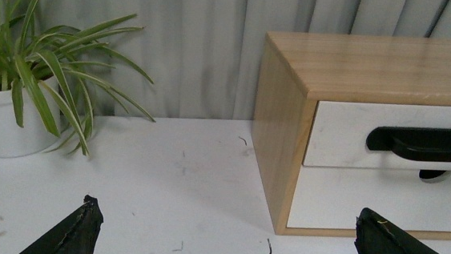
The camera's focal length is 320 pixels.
Depth-wise, along the approach, the drawer handle @ x=411, y=143 lies in front of the fingers by 204 mm.
For the fingers to line up with the drawer handle @ x=411, y=143, the hand should shift 216 mm right.
